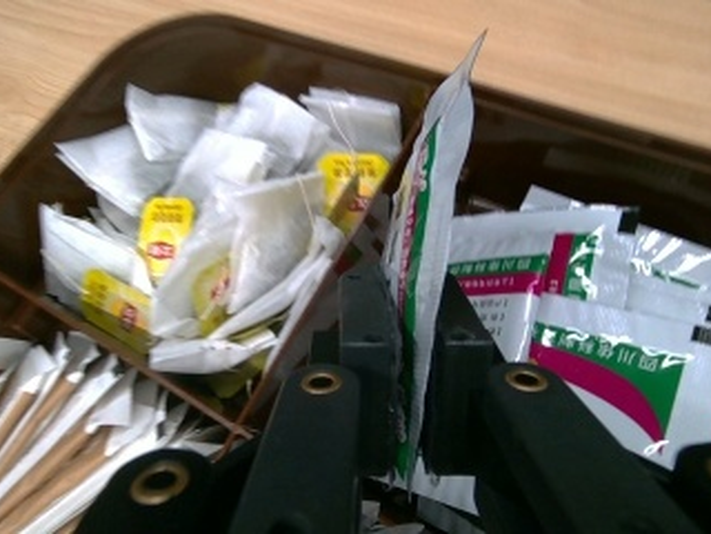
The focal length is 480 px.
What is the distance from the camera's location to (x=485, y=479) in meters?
0.073

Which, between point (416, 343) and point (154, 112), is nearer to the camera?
point (416, 343)

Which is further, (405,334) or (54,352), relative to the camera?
(54,352)

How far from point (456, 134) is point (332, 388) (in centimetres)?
4.5

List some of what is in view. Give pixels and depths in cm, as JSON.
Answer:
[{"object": "upright green-and-white sachet", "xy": [421, 234], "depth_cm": 8.3}, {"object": "tea bags", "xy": [216, 223], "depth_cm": 15.8}]

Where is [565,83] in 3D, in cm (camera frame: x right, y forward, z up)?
(9.9, 22.7, 8.6)

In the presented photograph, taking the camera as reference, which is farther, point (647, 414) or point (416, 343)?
point (647, 414)

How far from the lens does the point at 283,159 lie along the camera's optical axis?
0.591ft

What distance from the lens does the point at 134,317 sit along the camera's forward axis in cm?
16.9

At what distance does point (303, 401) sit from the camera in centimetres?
6.6

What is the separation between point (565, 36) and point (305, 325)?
199 millimetres

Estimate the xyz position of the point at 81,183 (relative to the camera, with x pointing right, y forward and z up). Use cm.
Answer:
(-11.0, 19.3, 3.4)

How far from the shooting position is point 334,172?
0.591 feet

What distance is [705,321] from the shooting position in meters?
0.131

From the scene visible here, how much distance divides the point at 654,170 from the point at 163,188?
0.552 feet

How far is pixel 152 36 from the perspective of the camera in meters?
0.193

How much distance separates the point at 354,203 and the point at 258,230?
34 mm

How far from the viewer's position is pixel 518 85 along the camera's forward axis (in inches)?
9.08
